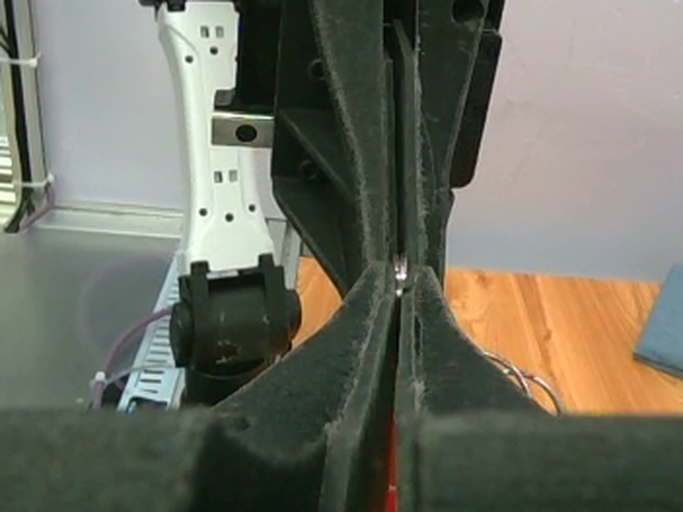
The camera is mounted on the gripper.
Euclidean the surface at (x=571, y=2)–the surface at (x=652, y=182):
25 cm.
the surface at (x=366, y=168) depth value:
16 cm.
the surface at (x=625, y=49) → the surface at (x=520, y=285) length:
28 cm.
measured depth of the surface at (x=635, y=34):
77 cm.
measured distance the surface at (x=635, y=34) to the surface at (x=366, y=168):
71 cm.
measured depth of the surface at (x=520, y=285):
84 cm.
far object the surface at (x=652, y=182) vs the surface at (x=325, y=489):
The surface at (x=652, y=182).
